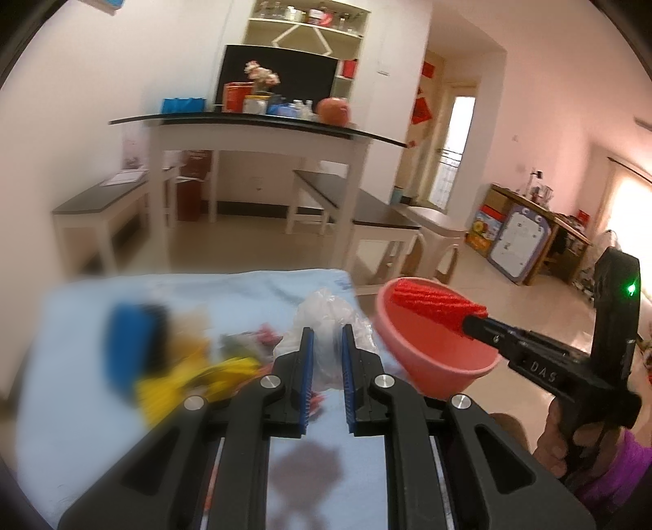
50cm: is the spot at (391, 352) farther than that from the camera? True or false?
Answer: false
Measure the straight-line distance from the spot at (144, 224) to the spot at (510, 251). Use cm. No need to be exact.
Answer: Somewhere around 312cm.
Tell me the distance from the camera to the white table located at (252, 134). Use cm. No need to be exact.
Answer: 58cm.
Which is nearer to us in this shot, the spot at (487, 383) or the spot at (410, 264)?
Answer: Closer: the spot at (487, 383)
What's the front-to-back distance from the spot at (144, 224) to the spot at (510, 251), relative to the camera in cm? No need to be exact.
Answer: Around 53cm deeper.
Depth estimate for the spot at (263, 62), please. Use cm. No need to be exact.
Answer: Around 107cm.
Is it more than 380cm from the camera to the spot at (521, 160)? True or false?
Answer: false
